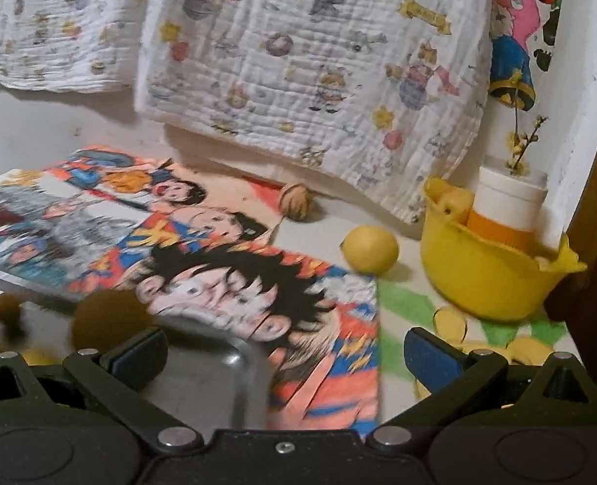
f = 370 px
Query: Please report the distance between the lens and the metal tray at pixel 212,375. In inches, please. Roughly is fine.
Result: about 9 inches
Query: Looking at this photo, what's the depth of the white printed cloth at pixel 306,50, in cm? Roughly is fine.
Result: about 43 centimetres
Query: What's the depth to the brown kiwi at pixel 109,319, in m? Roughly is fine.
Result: about 0.20 metres
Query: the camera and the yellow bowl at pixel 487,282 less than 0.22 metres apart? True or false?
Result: false
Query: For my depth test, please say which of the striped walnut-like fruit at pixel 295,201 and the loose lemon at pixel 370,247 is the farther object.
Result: the striped walnut-like fruit
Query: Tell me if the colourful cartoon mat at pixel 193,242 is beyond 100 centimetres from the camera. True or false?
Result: false
